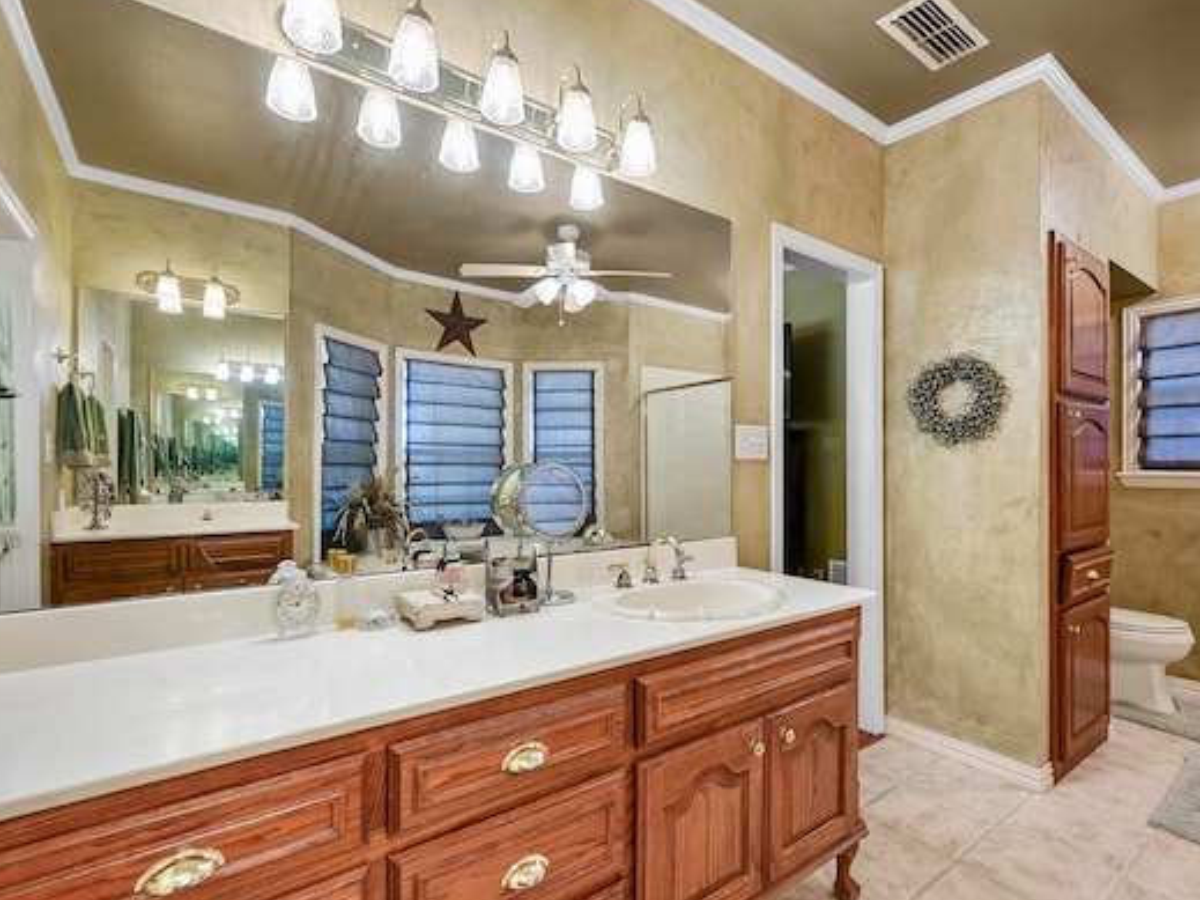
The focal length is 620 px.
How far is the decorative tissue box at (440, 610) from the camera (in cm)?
137.0
